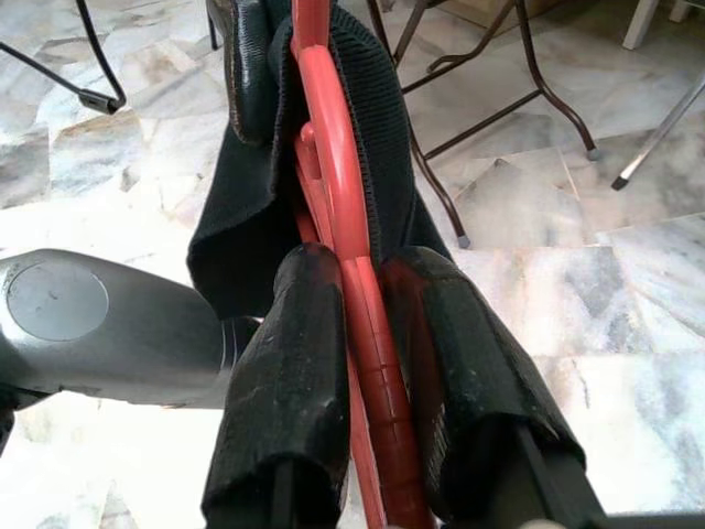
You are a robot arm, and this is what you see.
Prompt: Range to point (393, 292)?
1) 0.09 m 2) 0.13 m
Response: 1) 0.09 m

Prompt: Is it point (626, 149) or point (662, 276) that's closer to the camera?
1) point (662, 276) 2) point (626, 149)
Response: 1) point (662, 276)

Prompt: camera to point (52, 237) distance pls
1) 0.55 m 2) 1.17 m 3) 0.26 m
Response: 2) 1.17 m

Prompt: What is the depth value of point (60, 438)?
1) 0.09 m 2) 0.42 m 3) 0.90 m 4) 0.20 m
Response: 3) 0.90 m

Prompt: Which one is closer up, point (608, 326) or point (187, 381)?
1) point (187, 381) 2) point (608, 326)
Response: 1) point (187, 381)

